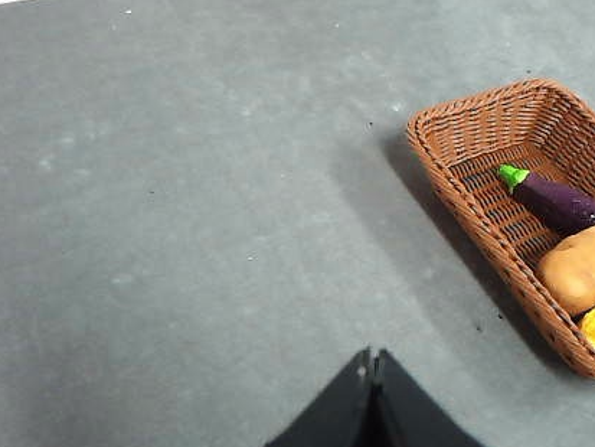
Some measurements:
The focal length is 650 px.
**How far from the camera would you say the spot at (453, 139) is in mm? No need to be exact. Digits only.**
602

**How far from the camera would you say the spot at (522, 84) is in mm? No need to be exact. Digits only.**
612

**How far from the camera would you say the spot at (58, 281) is in mm? No need to be exact. Digits only.**
507

